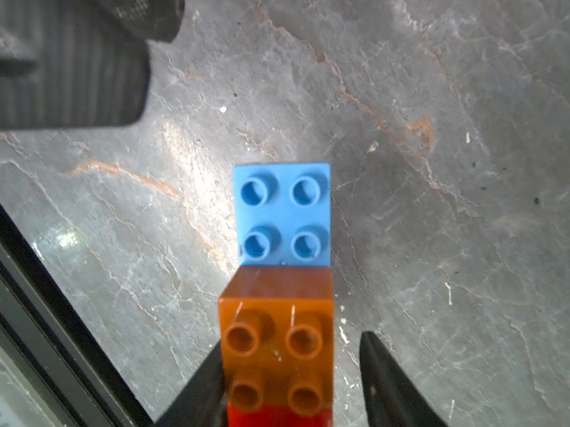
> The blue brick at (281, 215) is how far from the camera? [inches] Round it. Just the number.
3
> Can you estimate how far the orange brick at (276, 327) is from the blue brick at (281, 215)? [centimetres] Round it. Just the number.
3
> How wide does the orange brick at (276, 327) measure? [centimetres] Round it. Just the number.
3
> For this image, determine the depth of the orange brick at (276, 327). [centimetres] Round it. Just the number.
7
